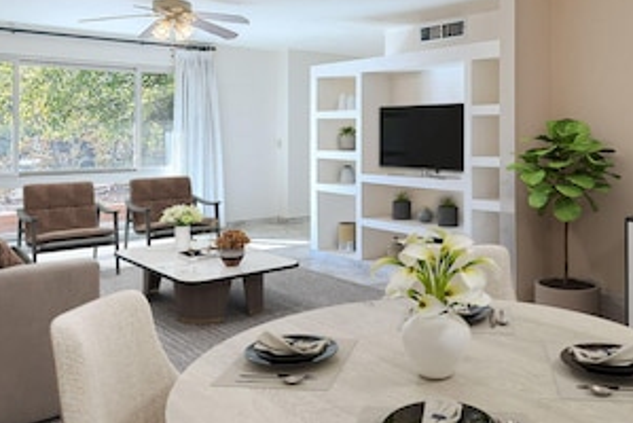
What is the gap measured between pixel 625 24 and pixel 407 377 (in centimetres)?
321

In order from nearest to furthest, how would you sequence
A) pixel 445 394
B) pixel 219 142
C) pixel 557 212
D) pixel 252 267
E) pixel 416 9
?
pixel 445 394 < pixel 557 212 < pixel 252 267 < pixel 416 9 < pixel 219 142

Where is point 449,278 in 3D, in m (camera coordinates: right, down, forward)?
(0.32, 0.15, 1.45)

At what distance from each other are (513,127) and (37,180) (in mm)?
5609

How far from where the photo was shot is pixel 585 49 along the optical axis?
3898 millimetres

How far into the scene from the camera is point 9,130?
7.33m

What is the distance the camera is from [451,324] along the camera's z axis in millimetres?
1427

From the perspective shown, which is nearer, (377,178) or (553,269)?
(553,269)

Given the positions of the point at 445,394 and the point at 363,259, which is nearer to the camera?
the point at 445,394

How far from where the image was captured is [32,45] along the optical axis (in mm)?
7253

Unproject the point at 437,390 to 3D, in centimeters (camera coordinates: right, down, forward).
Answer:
(29, 40, 144)

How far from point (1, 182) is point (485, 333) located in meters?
6.73

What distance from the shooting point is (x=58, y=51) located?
7.41 metres

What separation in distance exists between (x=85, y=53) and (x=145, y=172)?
1.58 m

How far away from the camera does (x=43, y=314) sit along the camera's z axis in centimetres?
310

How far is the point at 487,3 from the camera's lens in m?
5.28

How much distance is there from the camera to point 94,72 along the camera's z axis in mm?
7744

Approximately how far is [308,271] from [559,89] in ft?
9.59

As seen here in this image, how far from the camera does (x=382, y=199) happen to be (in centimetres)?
608

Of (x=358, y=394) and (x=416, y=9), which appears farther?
(x=416, y=9)

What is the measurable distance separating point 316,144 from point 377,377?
5.14m

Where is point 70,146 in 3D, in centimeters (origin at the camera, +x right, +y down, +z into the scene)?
(-277, -81, 770)

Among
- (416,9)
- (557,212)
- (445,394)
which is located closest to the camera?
(445,394)
